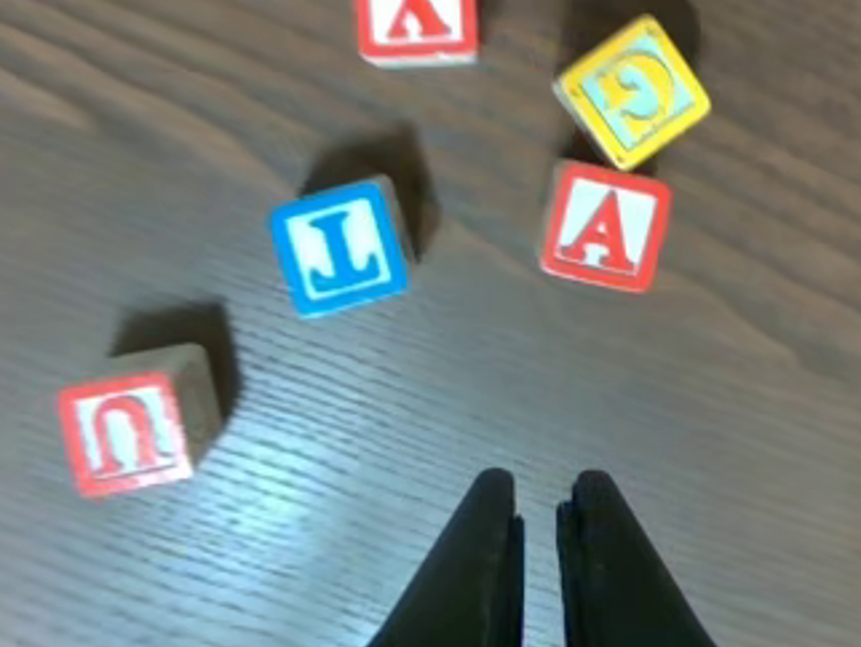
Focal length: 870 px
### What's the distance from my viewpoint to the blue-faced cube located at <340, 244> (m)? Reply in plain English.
Relative to the camera, the blue-faced cube located at <340, 244> sits at a depth of 0.227 meters.

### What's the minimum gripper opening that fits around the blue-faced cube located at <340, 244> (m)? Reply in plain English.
A grasp on the blue-faced cube located at <340, 244> requires a jaw opening of about 0.032 meters.

